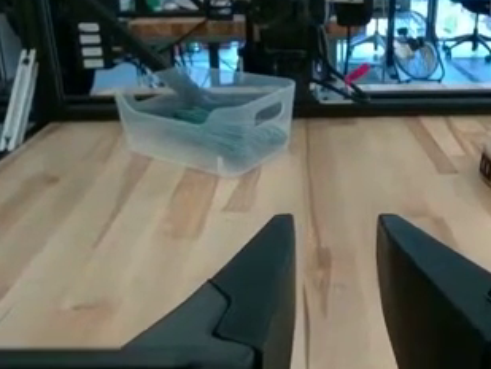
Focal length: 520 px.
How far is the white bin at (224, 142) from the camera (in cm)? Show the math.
Real size ~ 20.4 cm
Edge pixels: (119, 110), (290, 131)
Apparent size = sqrt((290 - 119)**2 + (131 - 110)**2) = 172 px
Distance = focal length * real size / apparent size = 520 * 20.4 / 172 = 61.7 cm
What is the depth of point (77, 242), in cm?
45.1
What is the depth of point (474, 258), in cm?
42.0
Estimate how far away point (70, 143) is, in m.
0.671
